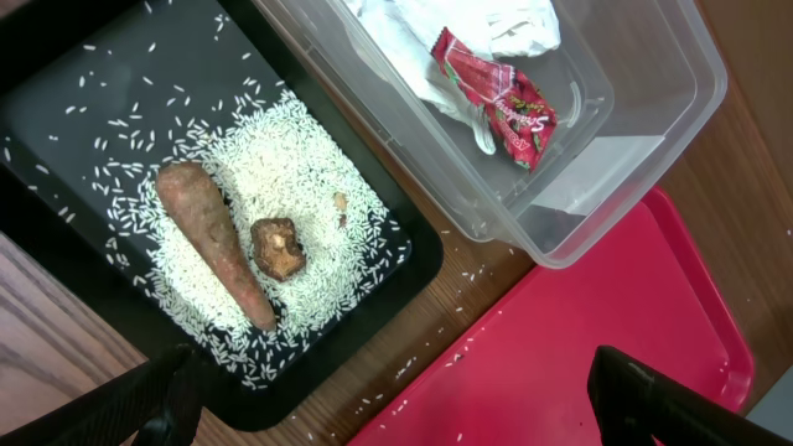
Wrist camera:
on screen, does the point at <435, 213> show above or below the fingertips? Above.
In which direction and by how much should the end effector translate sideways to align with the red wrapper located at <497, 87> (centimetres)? 7.5 centimetres to the right.
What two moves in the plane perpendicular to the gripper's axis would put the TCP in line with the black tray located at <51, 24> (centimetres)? 19.1 centimetres to the left / 7.5 centimetres up.
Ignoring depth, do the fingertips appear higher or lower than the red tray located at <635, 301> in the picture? Lower.
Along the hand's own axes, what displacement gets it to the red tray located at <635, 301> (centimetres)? 23.4 centimetres to the right / 16.9 centimetres down / 24.9 centimetres forward.
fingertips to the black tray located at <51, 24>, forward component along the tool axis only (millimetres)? ~176 millimetres.
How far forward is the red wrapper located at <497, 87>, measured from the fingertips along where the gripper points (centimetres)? ~24.2 centimetres.
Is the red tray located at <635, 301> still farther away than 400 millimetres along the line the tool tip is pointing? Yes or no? No.
